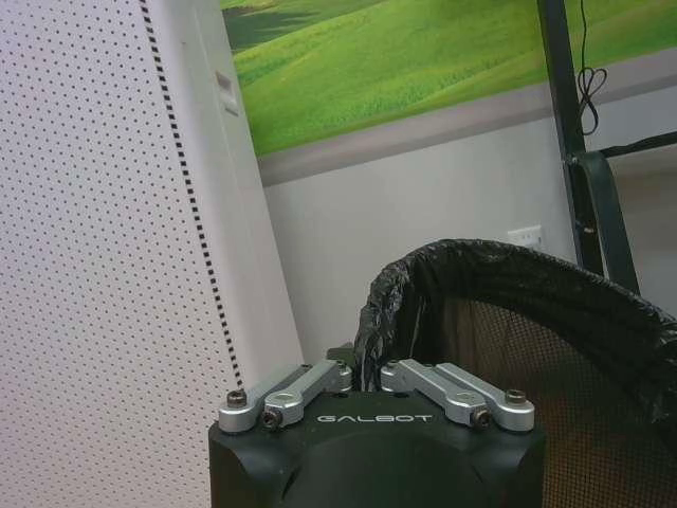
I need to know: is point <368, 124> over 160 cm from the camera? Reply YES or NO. NO.
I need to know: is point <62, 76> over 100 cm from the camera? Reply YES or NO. NO.
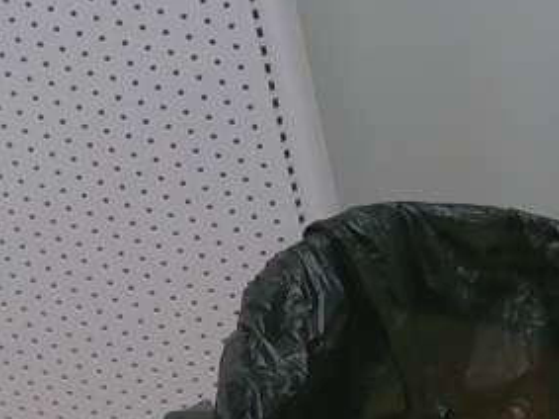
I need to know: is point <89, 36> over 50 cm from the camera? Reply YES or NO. YES.
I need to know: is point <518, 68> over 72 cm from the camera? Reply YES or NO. YES.
